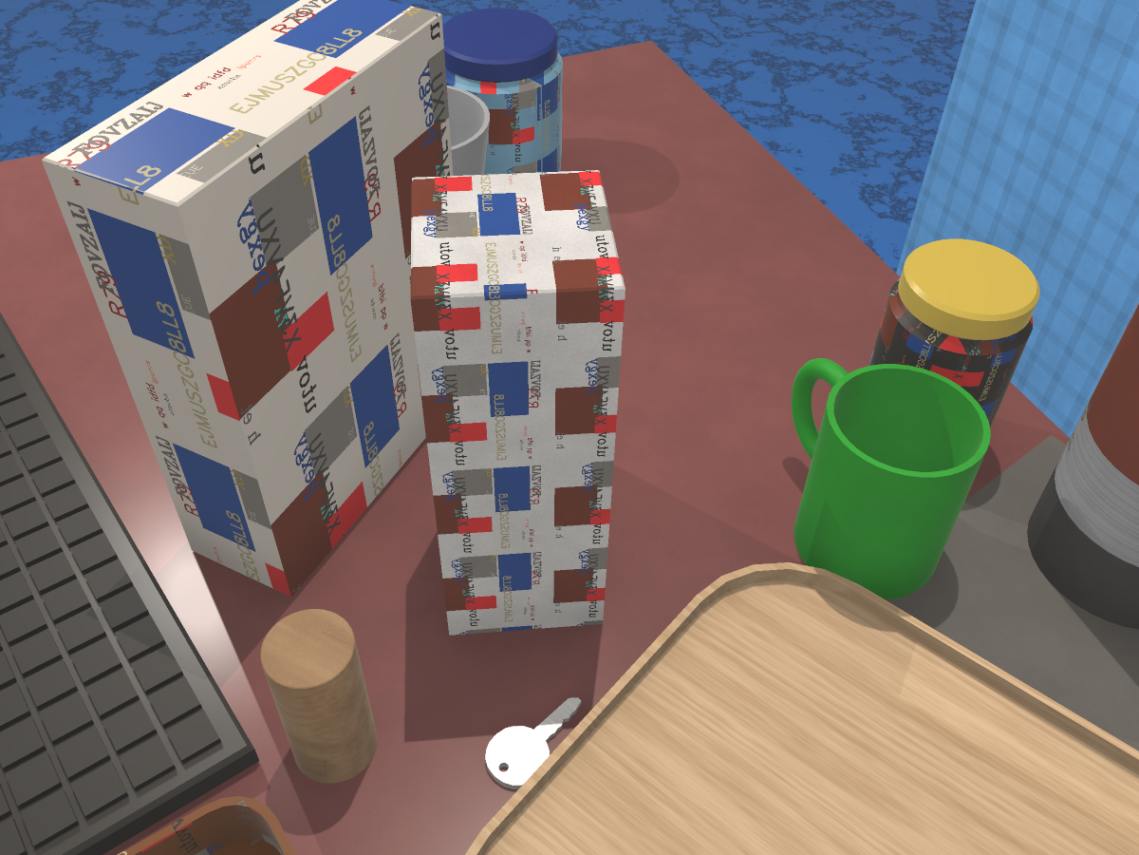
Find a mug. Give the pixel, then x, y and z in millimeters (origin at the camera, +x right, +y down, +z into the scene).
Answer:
[874, 500], at (130, 31, 450)

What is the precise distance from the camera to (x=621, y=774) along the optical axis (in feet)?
1.40

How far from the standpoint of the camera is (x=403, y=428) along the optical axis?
53.6 centimetres

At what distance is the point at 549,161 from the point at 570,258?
37.9cm

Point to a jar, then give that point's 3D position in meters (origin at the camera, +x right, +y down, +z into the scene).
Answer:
(511, 85), at (-0.037, -0.214, 0.662)

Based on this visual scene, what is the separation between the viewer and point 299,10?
1.435 feet

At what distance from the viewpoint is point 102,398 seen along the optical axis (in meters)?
0.58

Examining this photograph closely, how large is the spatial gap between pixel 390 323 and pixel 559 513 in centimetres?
13.1

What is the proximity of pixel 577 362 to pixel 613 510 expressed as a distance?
0.582ft

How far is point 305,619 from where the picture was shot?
395mm

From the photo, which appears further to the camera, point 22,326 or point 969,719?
point 22,326

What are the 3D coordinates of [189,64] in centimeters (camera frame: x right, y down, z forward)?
(-77.8, -74.3, 216.2)

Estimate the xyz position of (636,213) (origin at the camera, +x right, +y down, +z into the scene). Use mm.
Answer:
(45, -145, 714)

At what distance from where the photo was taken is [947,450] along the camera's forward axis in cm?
49.0

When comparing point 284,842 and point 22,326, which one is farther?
point 22,326

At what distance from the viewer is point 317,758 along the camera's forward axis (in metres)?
0.41

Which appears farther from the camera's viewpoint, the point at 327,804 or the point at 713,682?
the point at 713,682

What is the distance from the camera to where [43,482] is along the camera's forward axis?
1.689 ft

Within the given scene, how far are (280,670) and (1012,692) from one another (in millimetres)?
304
